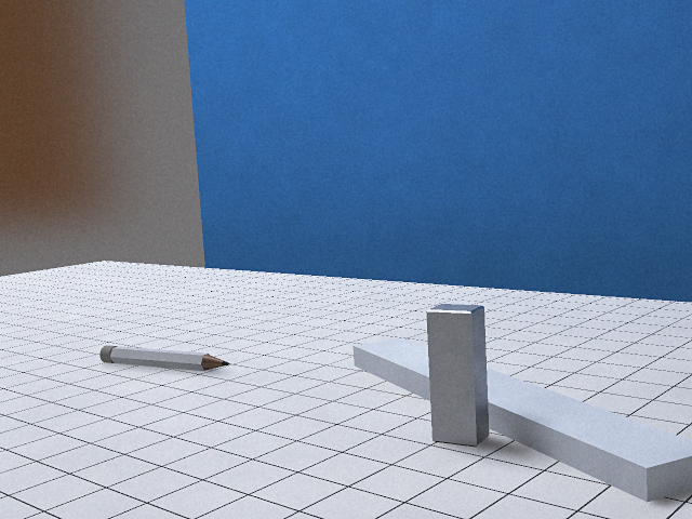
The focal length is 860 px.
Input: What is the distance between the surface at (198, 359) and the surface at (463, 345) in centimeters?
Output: 20.5 cm
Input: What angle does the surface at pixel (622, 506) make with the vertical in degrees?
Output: 90°
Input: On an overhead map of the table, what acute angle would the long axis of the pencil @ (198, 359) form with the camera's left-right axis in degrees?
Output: 28°
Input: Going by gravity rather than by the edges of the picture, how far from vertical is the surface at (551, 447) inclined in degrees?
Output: 0°
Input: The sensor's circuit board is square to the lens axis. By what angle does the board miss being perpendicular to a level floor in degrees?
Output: 7°
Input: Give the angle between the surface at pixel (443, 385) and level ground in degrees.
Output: 90°
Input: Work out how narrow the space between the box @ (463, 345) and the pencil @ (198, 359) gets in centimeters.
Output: 16.6 cm
